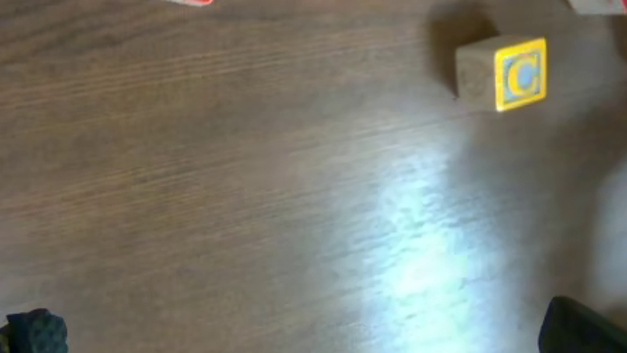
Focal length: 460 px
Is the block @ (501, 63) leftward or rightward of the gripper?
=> Right
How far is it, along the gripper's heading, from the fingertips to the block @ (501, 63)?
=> 0.145 m
